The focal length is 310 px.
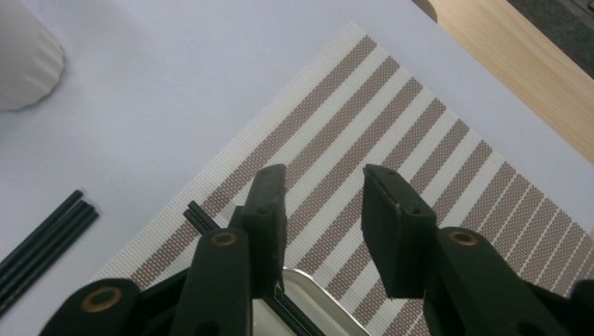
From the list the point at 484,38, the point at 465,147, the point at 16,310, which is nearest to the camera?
the point at 16,310

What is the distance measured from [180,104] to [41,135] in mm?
82

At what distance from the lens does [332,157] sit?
20.1cm

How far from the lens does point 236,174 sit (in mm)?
191

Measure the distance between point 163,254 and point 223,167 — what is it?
6.2 centimetres

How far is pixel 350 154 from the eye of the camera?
203mm

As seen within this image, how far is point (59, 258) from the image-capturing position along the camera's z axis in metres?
0.169

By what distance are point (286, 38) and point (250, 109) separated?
5.9 cm

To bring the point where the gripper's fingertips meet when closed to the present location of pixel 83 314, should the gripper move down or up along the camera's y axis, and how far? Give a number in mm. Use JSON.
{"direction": "down", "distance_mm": 18}

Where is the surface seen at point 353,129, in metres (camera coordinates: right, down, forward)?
(0.038, -0.027, 0.206)

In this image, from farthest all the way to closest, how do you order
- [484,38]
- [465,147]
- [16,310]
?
[484,38], [465,147], [16,310]

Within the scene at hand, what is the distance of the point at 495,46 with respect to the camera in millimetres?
256

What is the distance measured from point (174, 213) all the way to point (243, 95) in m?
0.086

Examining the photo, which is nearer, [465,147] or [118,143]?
[118,143]

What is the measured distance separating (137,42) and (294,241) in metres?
0.164

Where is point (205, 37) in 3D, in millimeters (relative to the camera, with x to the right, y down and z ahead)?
(-62, -89, 205)

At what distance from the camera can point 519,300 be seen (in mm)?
51

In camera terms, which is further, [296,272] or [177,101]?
[177,101]

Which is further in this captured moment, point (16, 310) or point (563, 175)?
point (563, 175)

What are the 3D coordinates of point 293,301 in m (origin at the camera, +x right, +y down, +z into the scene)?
(-0.002, 0.076, 0.174)

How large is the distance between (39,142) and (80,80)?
4.4cm

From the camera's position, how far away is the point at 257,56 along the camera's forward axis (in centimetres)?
20.7

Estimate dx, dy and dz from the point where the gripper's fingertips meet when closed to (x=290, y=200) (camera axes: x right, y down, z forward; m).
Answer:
(-0.013, 0.014, 0.080)

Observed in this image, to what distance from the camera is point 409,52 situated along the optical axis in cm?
22.3

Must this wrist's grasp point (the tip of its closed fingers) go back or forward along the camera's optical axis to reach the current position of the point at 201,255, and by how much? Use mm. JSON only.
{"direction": "back", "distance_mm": 48}

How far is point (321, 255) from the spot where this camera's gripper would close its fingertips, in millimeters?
90

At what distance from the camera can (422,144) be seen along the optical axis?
0.211 metres
